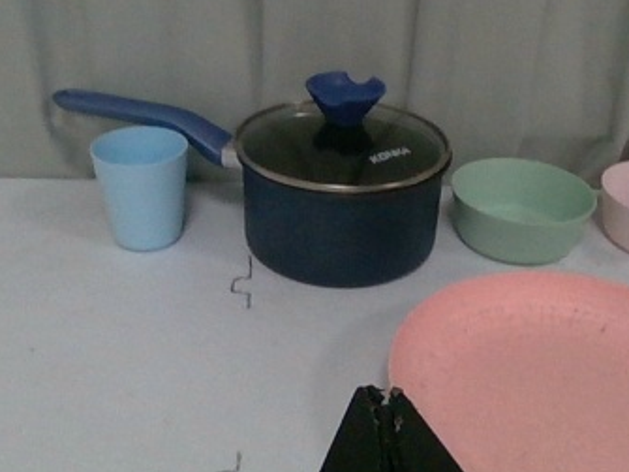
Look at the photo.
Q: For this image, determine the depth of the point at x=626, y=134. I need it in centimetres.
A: 68.2
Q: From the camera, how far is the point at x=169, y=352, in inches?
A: 19.8
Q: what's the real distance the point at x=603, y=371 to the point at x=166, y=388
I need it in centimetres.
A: 28.2
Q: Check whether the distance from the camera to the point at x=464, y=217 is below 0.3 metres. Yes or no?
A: no
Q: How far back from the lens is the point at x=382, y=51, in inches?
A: 24.9
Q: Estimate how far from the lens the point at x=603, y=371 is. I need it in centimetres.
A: 48.8
